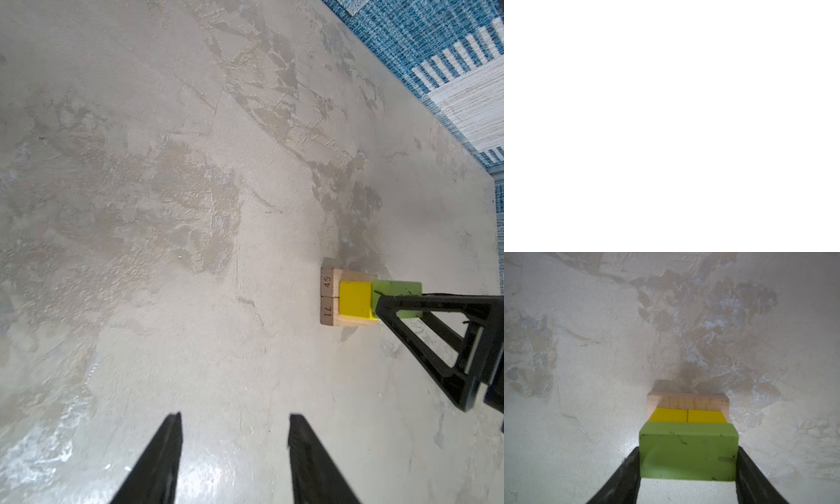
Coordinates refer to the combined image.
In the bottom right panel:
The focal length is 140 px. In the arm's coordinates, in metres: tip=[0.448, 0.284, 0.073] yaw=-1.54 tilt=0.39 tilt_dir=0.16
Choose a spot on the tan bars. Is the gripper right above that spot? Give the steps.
Tan bars: pixel (688, 401)
Going straight down, the gripper lands at: (685, 457)
Error right in the picture ≈ 0.000 m
Error up in the picture ≈ 0.026 m
Picture right, in the arm's axes = (cos(yaw), sin(yaw)) = (cos(-1.54), sin(-1.54)) = (0.031, -1.000)
Picture up, in the arm's axes = (-sin(yaw), cos(yaw)) = (1.000, 0.031)
Move = error right * picture right + error up * picture up = 0.000 * (0.031, -1.000) + 0.026 * (1.000, 0.031) = (0.026, 0.001) m
New position = tip + move = (0.448, 0.284) + (0.026, 0.001) = (0.474, 0.285) m
Length of the move = sqrt(0.026^2 + 0.001^2) = 0.026 m
Lined up (within 0.02 m)? 0.026 >= 0.02, so no
